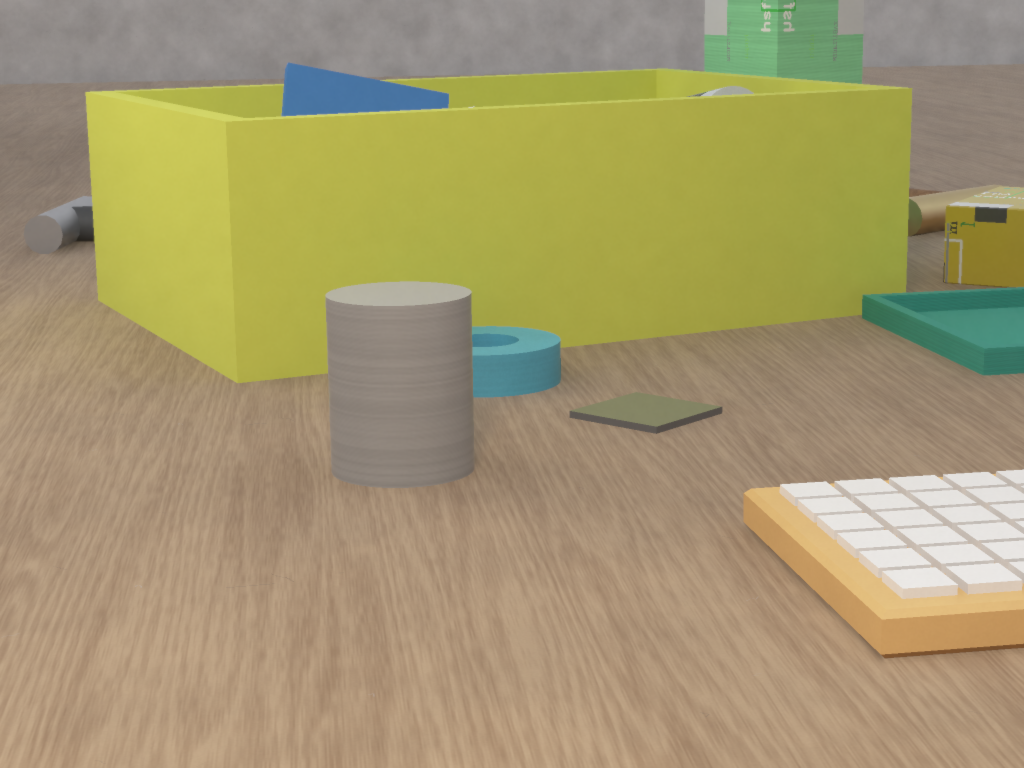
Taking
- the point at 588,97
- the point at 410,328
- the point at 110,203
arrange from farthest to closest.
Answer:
the point at 588,97 → the point at 110,203 → the point at 410,328

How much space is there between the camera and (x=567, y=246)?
942 mm

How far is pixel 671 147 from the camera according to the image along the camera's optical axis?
957 mm

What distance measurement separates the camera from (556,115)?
0.926 metres

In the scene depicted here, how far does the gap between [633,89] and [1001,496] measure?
0.653m

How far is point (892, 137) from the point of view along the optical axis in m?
1.016

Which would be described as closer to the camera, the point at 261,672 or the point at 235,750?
the point at 235,750

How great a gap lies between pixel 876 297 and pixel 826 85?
13.4cm

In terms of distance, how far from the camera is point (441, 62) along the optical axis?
3387 mm

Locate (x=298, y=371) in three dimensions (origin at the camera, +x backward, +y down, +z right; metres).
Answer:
(-0.892, -0.006, -0.100)

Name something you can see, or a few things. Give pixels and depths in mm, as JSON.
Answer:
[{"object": "tile", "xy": [645, 412], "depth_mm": 797}]

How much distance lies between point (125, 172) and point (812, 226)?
367mm

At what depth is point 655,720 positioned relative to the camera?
48.0 centimetres

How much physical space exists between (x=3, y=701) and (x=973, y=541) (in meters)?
0.283

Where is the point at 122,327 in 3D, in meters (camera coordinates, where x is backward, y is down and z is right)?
(-1.022, -0.030, -0.209)

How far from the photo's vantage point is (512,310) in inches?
36.81

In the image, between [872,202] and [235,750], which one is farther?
[872,202]

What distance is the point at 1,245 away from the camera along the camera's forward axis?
1.338 meters
